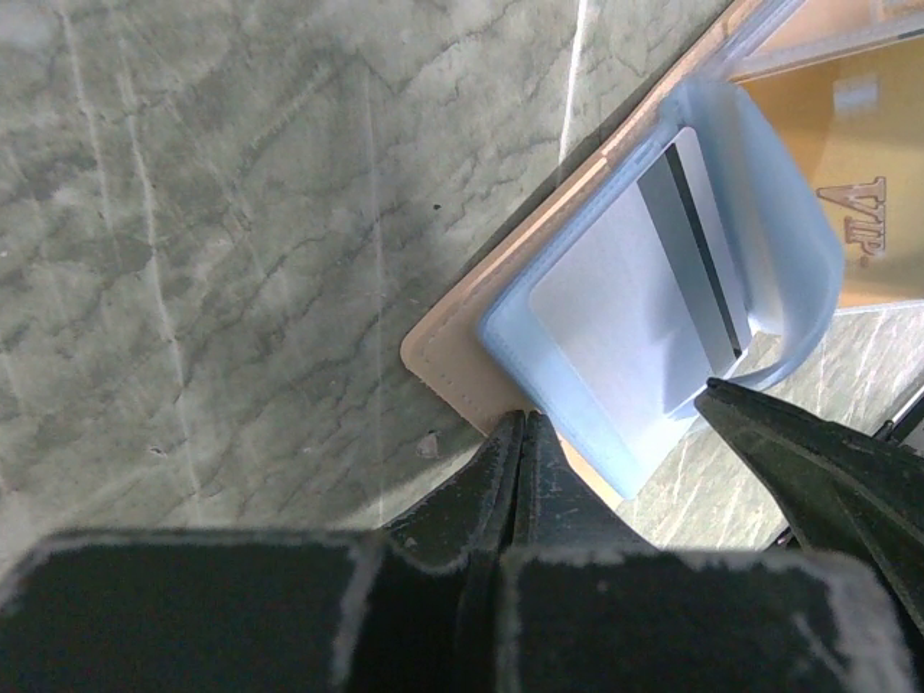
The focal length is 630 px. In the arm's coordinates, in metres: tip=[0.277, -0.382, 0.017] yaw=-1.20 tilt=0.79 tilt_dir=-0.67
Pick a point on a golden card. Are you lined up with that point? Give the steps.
Golden card: at (882, 111)
Where the gripper would land if it went straight down: (511, 413)
Gap right in the picture ~ 0.072 m
Gap up in the picture ~ 0.069 m
Picture right, in the arm's axes = (cos(yaw), sin(yaw)) = (cos(-1.20), sin(-1.20)) = (0.362, -0.932)
Picture up, in the arm's axes = (-sin(yaw), cos(yaw)) = (0.932, 0.362)
Move = gap right * picture right + gap up * picture up = 0.072 * (0.362, -0.932) + 0.069 * (0.932, 0.362) = (0.090, -0.042) m
Target = tip + move = (0.277, -0.382) + (0.090, -0.042) = (0.367, -0.424) m
Distance to move = sqrt(0.090**2 + (-0.042)**2) = 0.099 m
Lined up (within 0.02 m)? 0.099 >= 0.02, so no
